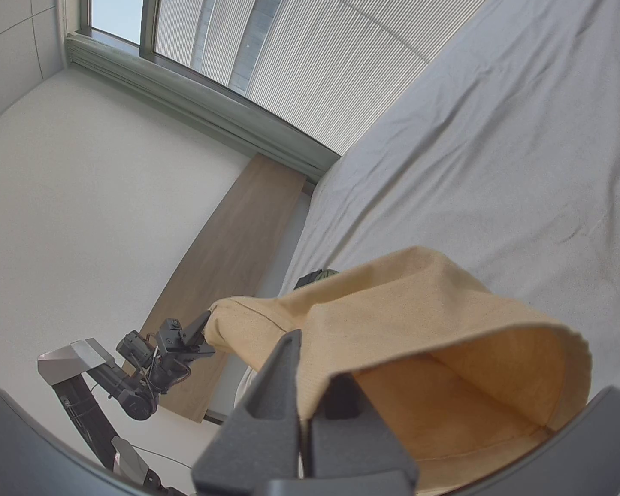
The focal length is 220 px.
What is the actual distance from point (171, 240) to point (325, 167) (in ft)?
3.325

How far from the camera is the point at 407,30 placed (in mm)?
693

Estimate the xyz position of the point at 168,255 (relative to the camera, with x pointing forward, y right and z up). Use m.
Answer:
(0.997, -0.702, -0.054)

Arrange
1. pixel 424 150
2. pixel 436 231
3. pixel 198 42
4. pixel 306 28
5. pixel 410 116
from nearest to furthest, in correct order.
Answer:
1. pixel 436 231
2. pixel 424 150
3. pixel 410 116
4. pixel 306 28
5. pixel 198 42

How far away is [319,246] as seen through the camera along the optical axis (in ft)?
2.895

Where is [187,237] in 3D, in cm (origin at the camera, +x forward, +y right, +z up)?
(108.0, -64.1, 4.4)

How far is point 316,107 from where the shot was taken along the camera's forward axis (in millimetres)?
1166

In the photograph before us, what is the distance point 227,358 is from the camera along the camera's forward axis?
2.970 feet

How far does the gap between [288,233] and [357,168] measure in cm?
59.2

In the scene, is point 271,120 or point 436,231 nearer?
point 436,231

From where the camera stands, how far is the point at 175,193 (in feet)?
3.710

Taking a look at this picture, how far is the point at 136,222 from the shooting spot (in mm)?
970

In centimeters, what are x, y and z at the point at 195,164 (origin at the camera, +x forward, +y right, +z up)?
(125.8, -73.9, 51.5)

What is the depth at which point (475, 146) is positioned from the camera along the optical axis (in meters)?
0.345

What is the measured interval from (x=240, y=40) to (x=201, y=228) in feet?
3.654

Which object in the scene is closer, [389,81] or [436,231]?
[436,231]

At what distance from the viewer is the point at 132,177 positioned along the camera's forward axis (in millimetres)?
1026

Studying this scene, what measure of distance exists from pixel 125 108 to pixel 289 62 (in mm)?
1246

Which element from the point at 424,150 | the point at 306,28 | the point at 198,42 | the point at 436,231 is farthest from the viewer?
the point at 198,42

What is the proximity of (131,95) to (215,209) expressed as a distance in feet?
4.123

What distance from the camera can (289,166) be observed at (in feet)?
4.711

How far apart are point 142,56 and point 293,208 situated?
5.242 ft

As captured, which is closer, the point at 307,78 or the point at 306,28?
the point at 306,28
